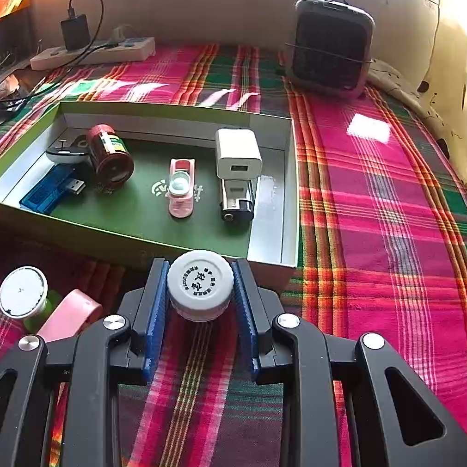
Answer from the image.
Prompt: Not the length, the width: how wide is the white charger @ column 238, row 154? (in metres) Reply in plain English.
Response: The span of the white charger @ column 238, row 154 from edge to edge is 0.033 m.

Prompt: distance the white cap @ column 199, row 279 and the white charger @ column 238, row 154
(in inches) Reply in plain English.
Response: Straight-line distance, the white cap @ column 199, row 279 to the white charger @ column 238, row 154: 4.6 in.

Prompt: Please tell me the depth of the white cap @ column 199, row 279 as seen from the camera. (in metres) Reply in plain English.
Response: The distance between the lens and the white cap @ column 199, row 279 is 0.109 m.

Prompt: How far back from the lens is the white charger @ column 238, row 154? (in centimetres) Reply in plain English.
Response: The camera is separated from the white charger @ column 238, row 154 by 20.4 cm.

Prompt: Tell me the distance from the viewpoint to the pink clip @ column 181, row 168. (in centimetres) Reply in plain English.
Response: The z-distance from the camera to the pink clip @ column 181, row 168 is 21.7 cm.

